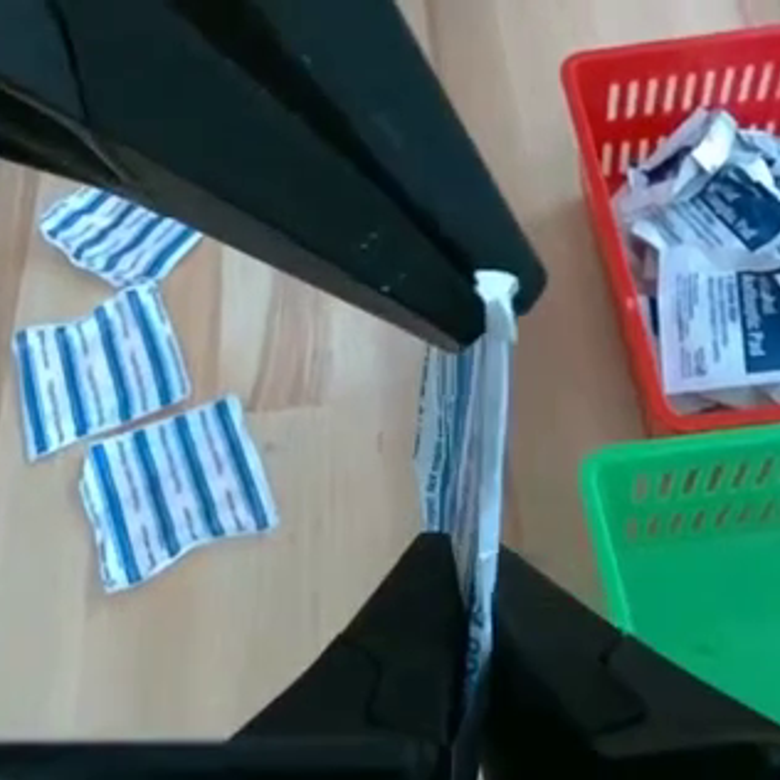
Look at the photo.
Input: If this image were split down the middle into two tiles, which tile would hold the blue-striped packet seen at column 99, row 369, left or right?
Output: left
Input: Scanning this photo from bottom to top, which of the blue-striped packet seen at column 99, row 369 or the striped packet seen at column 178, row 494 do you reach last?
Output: the blue-striped packet
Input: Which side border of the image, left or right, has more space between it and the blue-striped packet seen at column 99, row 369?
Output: right
